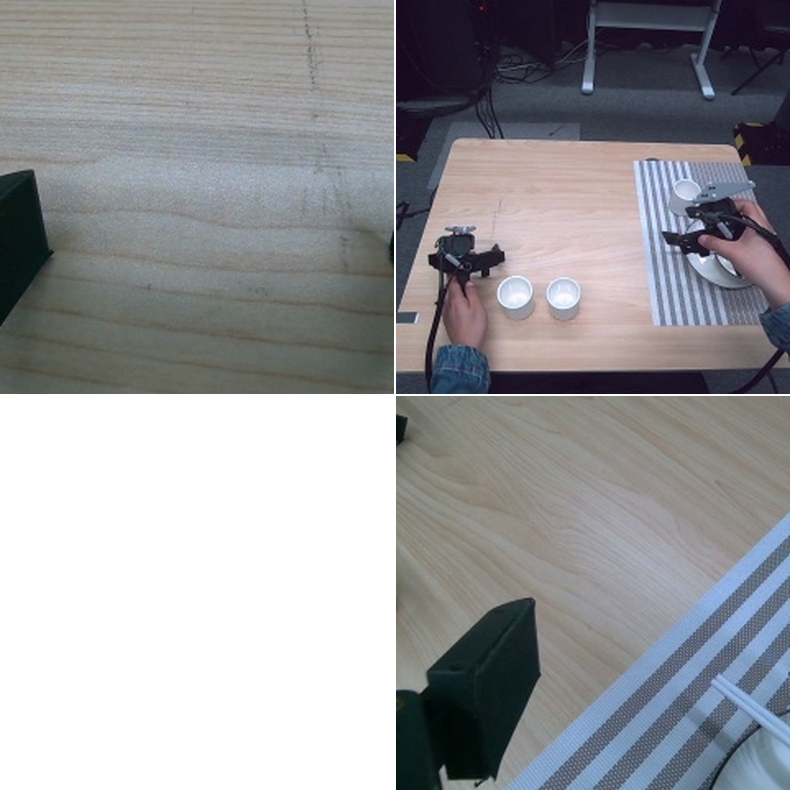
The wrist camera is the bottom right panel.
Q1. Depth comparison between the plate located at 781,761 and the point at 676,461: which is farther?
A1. The point at 676,461.

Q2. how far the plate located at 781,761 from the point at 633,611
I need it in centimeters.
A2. Approx. 13.7cm.

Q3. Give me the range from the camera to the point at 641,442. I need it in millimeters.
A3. Approx. 352mm.

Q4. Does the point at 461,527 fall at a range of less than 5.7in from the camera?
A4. No.

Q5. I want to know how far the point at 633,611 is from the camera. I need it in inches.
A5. Approx. 10.5in.

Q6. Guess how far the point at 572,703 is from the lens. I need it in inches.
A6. Approx. 9.4in.

